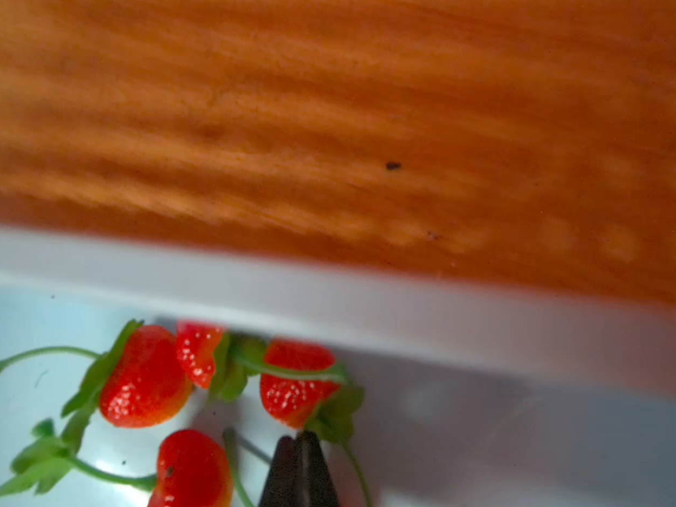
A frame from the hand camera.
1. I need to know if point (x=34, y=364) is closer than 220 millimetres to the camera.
yes
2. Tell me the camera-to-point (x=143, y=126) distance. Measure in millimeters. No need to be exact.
121 millimetres
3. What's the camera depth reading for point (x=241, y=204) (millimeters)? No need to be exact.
116 millimetres
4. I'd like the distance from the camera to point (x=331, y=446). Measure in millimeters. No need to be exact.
108 millimetres
